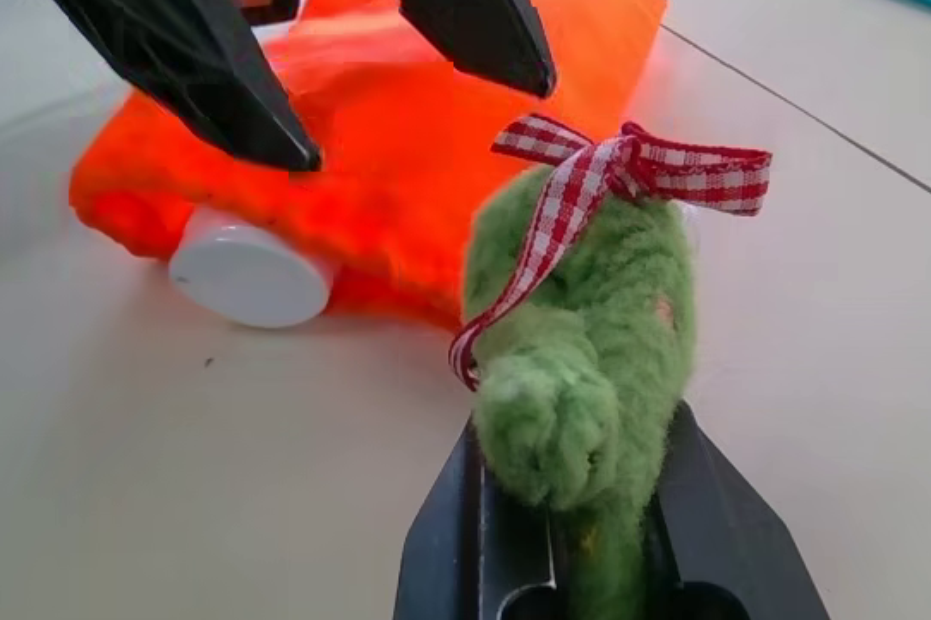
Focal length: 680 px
<question>Am I right that the white tube seen at (253, 268) is wider than 4 in? (Y/N)</question>
<answer>N.</answer>
<question>For my depth test, please say which of the white tube seen at (253, 268) and the red-and-white checked ribbon seen at (638, 165) is the farther object.</question>
<answer>white tube</answer>
